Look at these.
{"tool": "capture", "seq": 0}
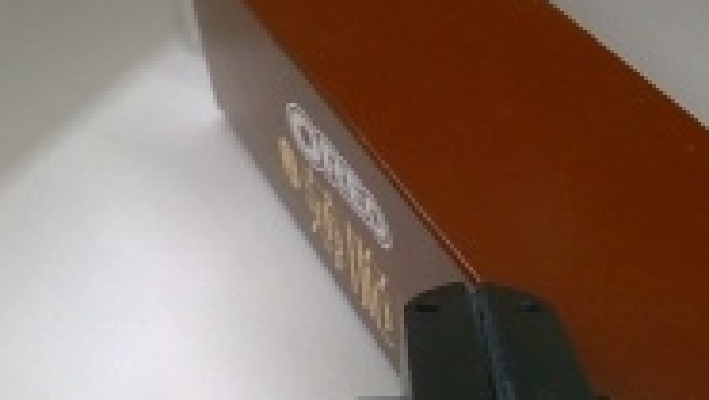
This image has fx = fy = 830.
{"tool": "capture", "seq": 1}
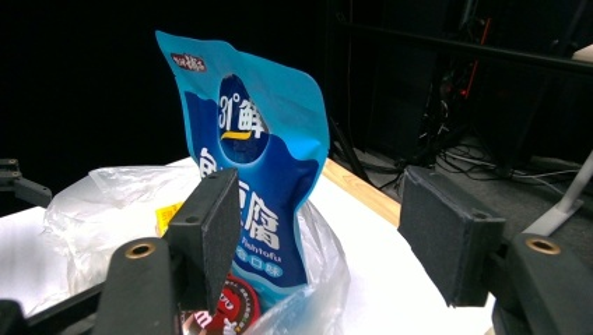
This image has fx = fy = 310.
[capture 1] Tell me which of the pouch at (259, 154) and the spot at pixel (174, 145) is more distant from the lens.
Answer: the spot at pixel (174, 145)
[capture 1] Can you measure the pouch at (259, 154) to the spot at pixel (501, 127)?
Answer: 168.5 cm
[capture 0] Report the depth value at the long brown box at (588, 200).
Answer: 11.3 cm
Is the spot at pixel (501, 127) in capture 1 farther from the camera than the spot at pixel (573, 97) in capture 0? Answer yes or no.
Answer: yes
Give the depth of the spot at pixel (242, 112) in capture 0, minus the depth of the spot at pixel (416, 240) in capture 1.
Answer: 11.5 cm
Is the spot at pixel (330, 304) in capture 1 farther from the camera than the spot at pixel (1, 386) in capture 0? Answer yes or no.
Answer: yes
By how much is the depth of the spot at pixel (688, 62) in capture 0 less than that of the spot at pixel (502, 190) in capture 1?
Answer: 130.9 cm
